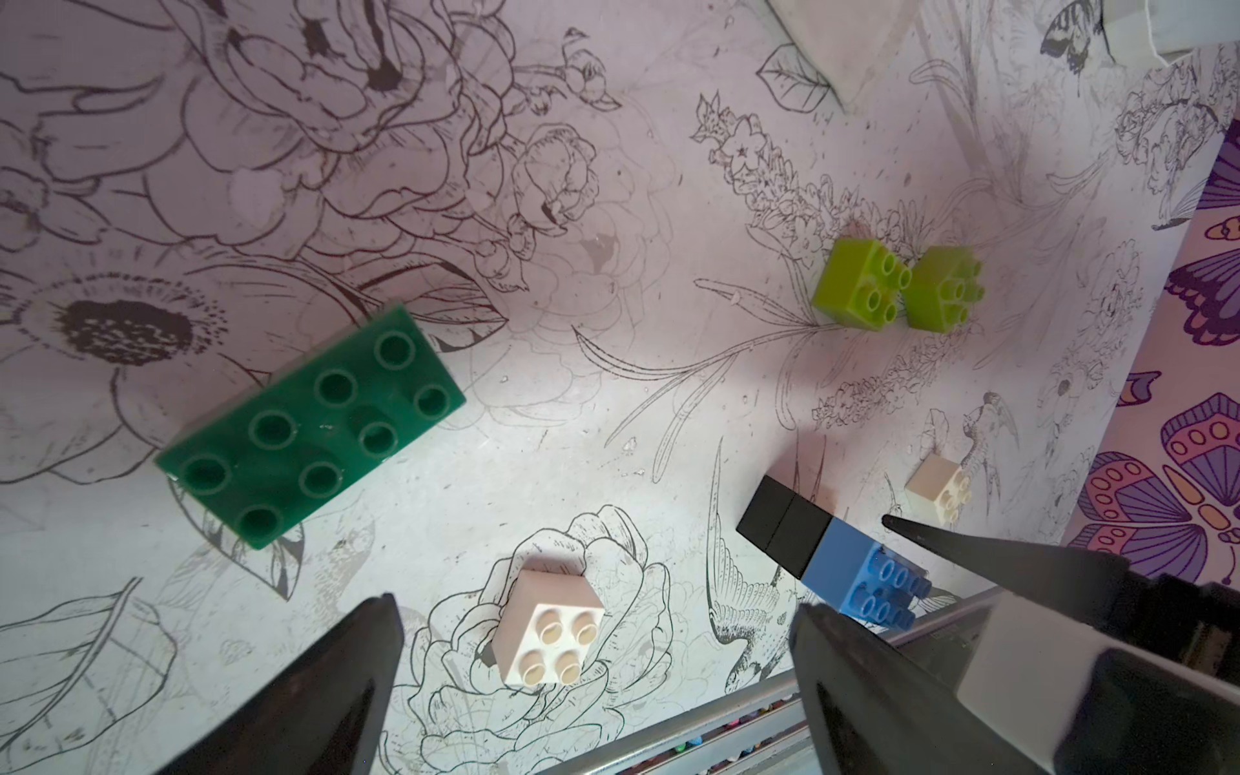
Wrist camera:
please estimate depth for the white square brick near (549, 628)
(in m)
0.156
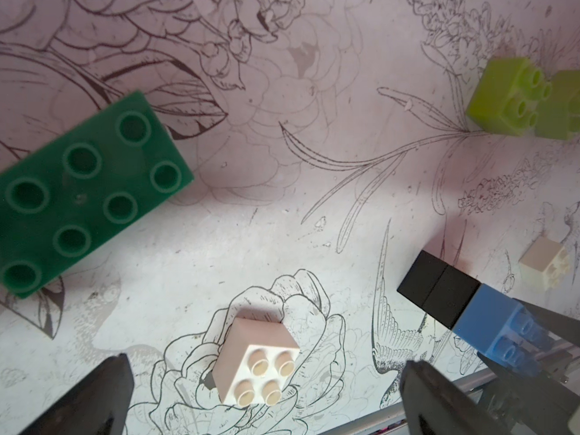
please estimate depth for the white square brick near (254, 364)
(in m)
0.136
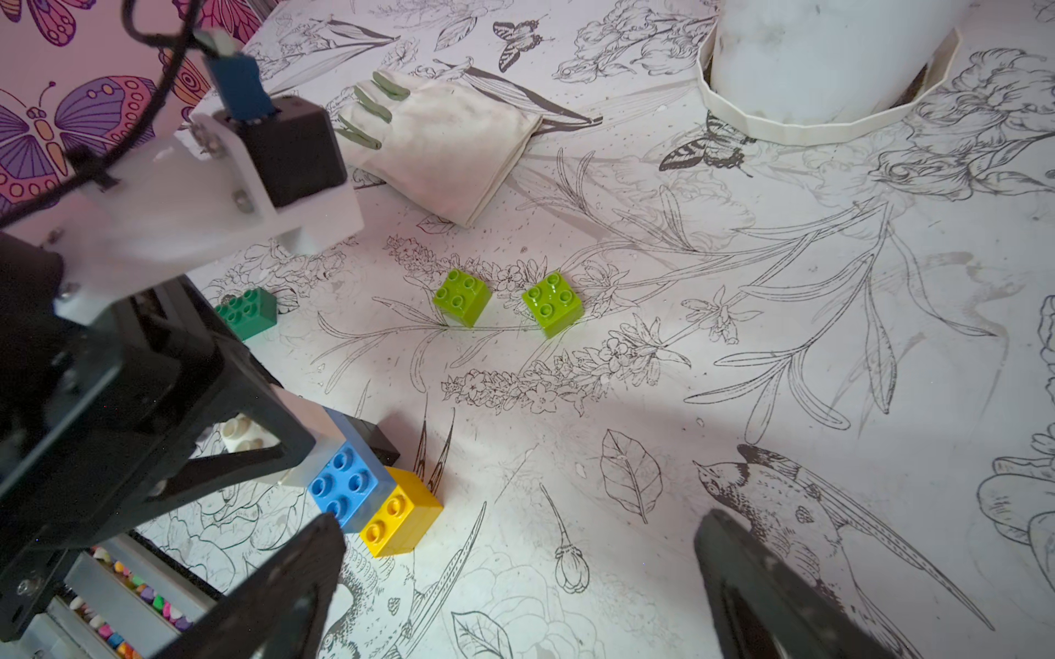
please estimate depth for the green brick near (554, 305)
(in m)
0.253
